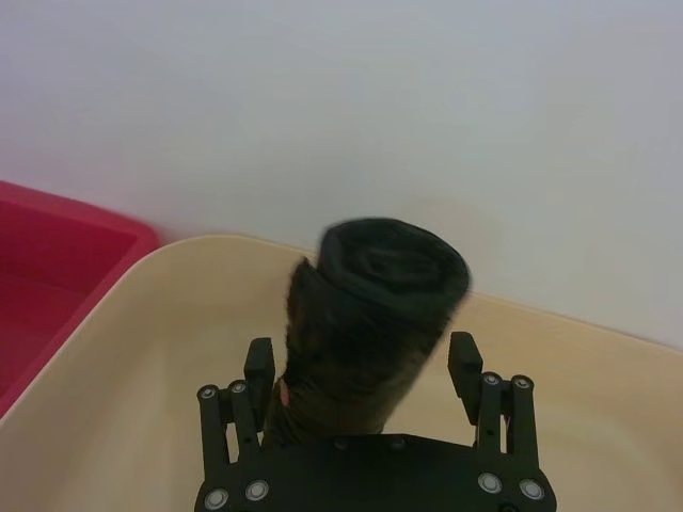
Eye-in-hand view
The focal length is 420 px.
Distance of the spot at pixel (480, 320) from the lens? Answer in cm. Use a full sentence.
The estimated depth of the spot at pixel (480, 320) from the camera is 25.2 centimeters.
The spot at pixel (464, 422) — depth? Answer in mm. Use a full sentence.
The spot at pixel (464, 422) lies at roughly 268 millimeters from the camera.
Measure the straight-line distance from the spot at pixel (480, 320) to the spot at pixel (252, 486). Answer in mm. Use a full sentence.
The distance separating the spot at pixel (480, 320) and the spot at pixel (252, 486) is roughly 187 millimeters.
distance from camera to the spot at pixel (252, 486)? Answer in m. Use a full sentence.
Relative to the camera, the spot at pixel (252, 486) sits at a depth of 0.097 meters.
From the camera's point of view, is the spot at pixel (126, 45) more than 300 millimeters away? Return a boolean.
false
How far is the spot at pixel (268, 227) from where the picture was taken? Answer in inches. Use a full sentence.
The z-distance from the camera to the spot at pixel (268, 227) is 9.8 inches.
